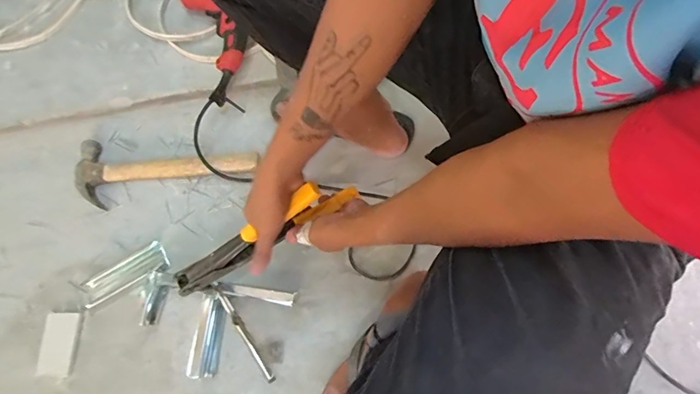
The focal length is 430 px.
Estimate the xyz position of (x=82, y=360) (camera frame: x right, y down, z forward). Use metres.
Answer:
(-0.414, 0.252, 0.658)

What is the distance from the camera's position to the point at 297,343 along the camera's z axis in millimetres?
671

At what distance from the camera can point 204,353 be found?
633mm

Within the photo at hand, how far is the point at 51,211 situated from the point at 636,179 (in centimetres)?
86.4

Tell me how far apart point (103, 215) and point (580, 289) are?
72.5 cm

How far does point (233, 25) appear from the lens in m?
0.743

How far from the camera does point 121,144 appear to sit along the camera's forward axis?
0.773m

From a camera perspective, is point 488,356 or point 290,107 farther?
point 290,107

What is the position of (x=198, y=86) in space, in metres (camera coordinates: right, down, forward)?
(-0.276, -0.201, 0.779)

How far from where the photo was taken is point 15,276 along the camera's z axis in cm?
71.9

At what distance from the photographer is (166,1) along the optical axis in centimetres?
81.5

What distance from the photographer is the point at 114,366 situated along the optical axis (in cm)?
66.1

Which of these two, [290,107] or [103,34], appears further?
[103,34]

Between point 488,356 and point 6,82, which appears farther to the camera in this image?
point 6,82

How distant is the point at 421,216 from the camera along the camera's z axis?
377 mm

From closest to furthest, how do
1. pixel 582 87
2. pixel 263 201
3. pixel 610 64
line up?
pixel 610 64 < pixel 582 87 < pixel 263 201

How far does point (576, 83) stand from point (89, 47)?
0.854 metres

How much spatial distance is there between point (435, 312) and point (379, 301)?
15.80 inches

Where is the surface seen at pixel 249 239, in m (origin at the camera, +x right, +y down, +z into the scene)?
(-0.128, 0.054, 0.539)

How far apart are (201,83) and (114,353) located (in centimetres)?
47.6

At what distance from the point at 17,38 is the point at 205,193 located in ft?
1.548

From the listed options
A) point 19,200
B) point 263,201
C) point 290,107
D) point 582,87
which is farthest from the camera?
point 19,200

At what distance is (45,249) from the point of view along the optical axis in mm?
734
